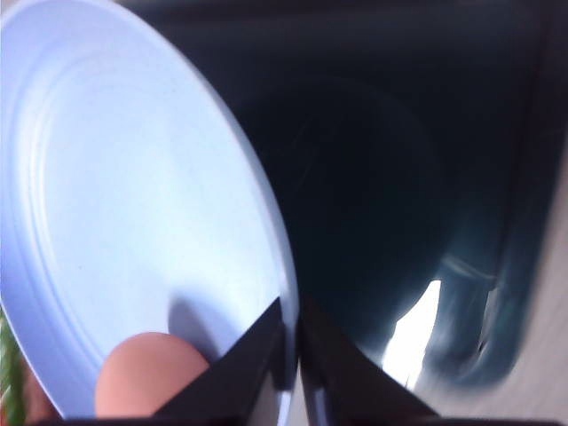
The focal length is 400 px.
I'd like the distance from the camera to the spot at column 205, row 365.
16 centimeters
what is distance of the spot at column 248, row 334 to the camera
10 centimeters
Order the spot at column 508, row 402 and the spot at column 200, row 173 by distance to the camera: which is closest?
the spot at column 200, row 173
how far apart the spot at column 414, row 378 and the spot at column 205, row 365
9 centimeters
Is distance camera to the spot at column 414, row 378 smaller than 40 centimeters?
yes
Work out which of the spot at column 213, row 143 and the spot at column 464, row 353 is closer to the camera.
the spot at column 213, row 143
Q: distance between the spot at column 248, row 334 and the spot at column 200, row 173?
6 centimeters
